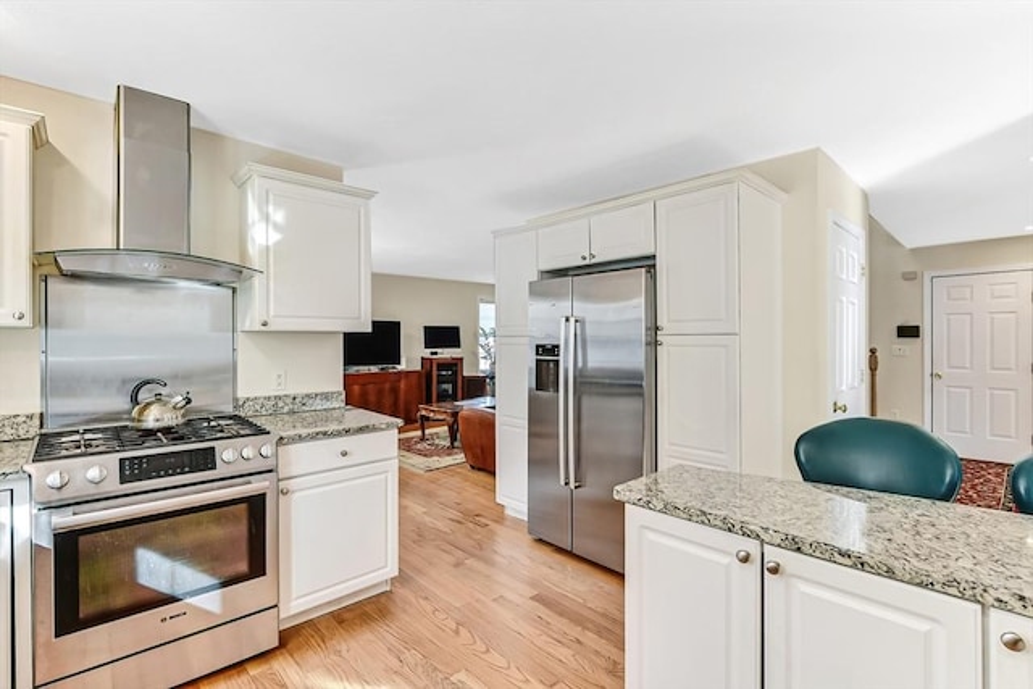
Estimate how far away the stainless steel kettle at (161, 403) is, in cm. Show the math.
Edge pixels: (130, 403), (192, 403)
Physical size ≈ 27.5 cm
Apparent size = 192 − 130 = 62 px
Focal length ≈ 500 px
Depth = focal length × physical size / apparent size = 500 × 27.5 / 62 = 221.8 cm
